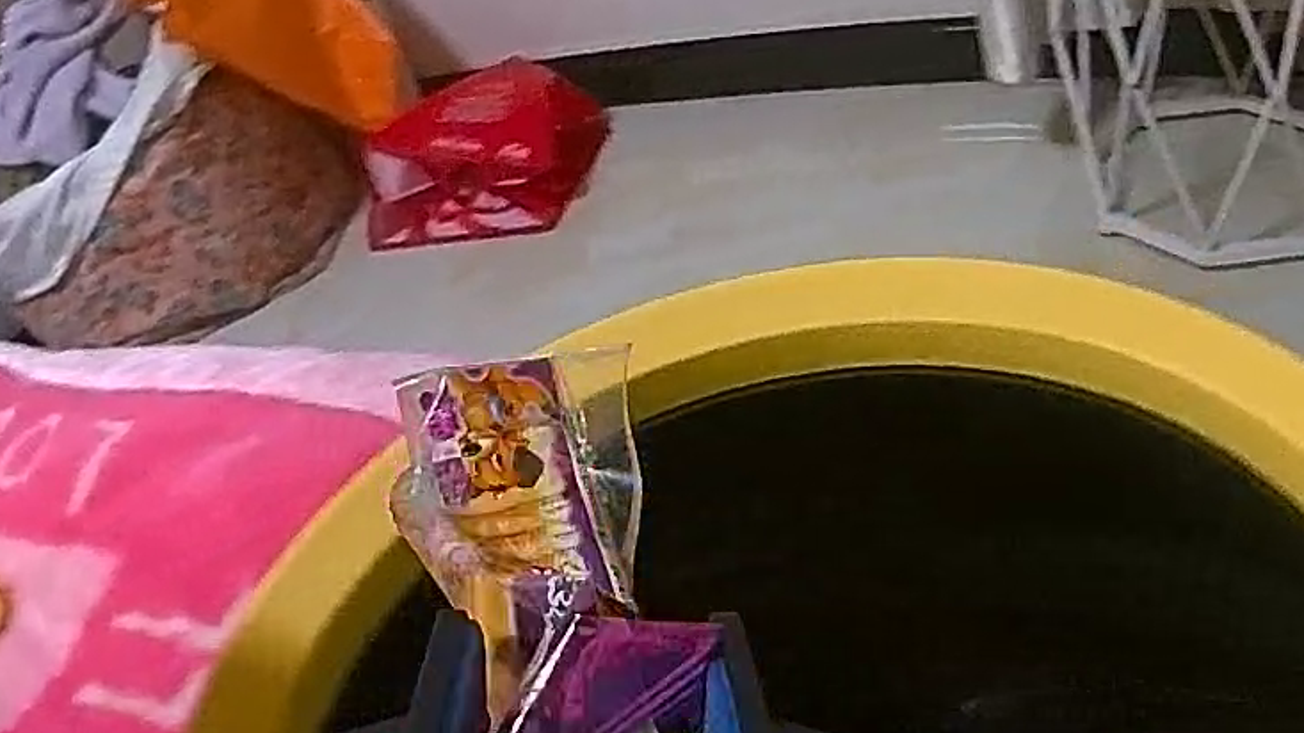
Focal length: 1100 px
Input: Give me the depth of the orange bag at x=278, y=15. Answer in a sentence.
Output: The depth is 1.46 m.
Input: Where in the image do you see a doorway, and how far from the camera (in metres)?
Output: The camera can't see the doorway from here.
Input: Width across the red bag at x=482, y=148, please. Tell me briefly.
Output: 0.35 m or so.
